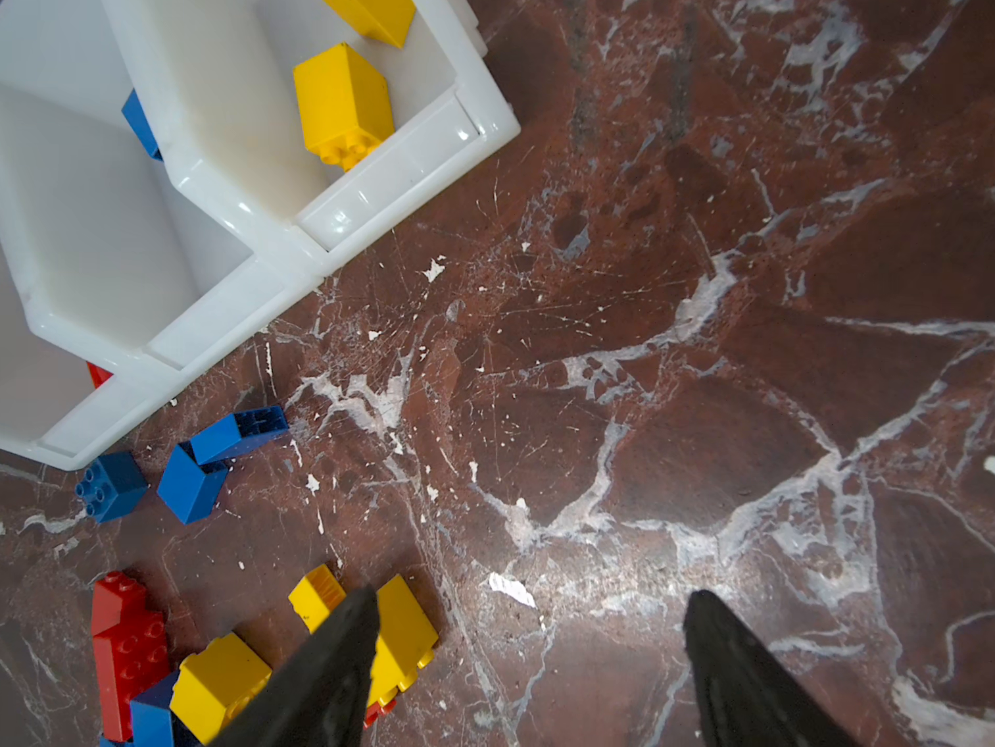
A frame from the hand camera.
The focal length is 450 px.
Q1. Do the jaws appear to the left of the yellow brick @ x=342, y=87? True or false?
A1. false

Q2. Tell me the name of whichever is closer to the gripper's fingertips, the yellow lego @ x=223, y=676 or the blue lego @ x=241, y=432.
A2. the blue lego

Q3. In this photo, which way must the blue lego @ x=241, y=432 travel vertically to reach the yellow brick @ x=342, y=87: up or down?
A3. up

